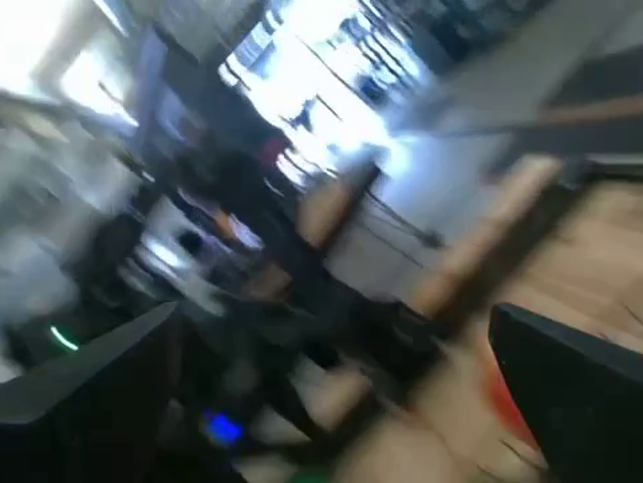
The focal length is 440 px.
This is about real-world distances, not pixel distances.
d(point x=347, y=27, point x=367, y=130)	1.03 meters
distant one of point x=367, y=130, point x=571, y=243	point x=367, y=130
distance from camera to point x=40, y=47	3.37 meters
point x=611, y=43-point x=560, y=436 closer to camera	point x=560, y=436
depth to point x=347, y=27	4.38 meters
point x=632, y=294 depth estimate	0.46 meters
